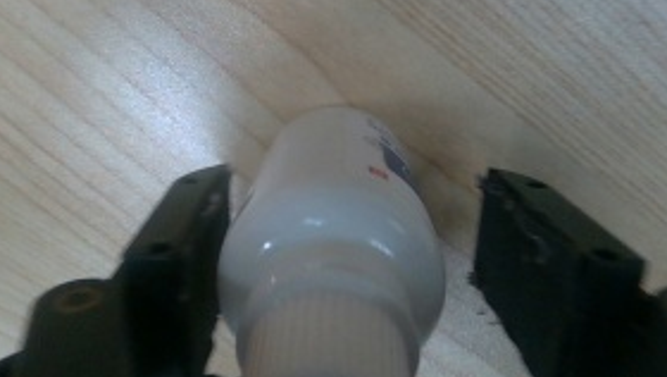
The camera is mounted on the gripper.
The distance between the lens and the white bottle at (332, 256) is 0.064 m.
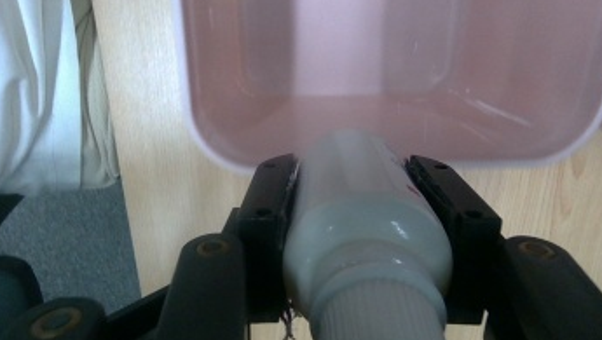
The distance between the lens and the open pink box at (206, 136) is 0.141 m.
